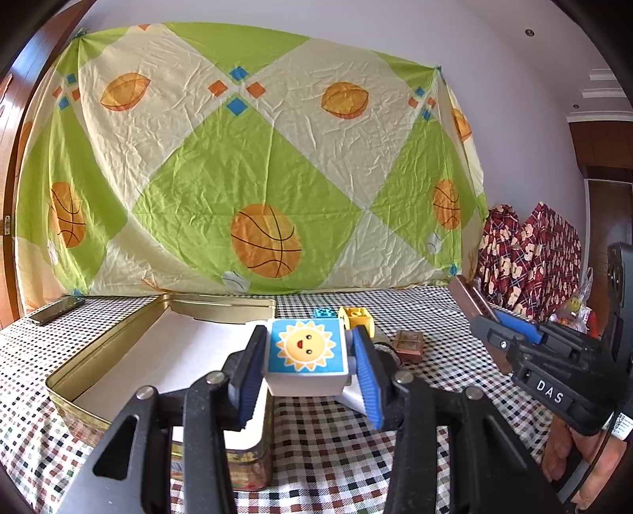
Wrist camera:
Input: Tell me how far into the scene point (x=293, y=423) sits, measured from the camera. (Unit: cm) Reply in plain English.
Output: From the viewpoint of this photo, point (x=293, y=423) is 18.0 cm away.
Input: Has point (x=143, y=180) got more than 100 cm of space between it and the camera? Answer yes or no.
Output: No
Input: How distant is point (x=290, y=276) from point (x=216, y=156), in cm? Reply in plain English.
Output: The actual distance between point (x=216, y=156) and point (x=290, y=276) is close to 31.0 cm.
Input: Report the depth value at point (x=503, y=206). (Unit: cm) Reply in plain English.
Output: In camera coordinates, point (x=503, y=206) has a depth of 73.8 cm.
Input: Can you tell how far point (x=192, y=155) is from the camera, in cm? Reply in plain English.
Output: The range from the camera to point (x=192, y=155) is 41.7 cm.
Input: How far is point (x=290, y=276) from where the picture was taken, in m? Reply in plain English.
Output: In camera coordinates, point (x=290, y=276) has a depth of 0.538 m.
